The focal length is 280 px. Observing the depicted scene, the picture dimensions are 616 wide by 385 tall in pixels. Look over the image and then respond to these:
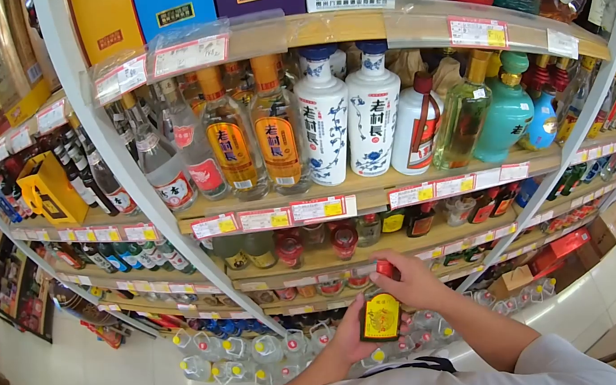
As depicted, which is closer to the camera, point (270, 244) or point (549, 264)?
point (270, 244)

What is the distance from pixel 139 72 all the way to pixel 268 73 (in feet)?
0.536

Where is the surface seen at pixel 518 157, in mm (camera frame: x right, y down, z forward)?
(443, -66, 459)

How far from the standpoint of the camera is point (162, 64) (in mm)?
244

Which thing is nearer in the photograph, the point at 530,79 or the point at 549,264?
the point at 530,79

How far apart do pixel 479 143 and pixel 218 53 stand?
477 millimetres

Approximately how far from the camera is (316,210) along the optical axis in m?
0.474

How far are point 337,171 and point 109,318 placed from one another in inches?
66.87

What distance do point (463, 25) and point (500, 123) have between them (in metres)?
0.256

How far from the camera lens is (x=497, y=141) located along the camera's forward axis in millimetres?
429

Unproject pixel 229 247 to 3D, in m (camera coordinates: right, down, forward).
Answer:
(-0.202, 0.139, 0.674)

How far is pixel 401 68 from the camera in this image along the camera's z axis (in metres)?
0.433

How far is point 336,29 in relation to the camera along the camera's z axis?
0.813ft

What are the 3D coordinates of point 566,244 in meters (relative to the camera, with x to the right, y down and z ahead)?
(1.367, 0.328, 0.980)

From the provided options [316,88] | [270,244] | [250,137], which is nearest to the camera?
[316,88]

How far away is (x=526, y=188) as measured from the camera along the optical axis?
2.204 ft

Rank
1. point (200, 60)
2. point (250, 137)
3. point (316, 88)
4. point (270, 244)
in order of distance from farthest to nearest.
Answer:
point (270, 244) → point (250, 137) → point (316, 88) → point (200, 60)

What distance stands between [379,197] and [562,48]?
1.352 ft

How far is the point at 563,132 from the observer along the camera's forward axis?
0.448m

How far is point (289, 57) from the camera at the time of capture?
417 millimetres

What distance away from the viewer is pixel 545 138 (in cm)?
41.6

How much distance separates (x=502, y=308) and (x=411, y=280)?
126.9 cm
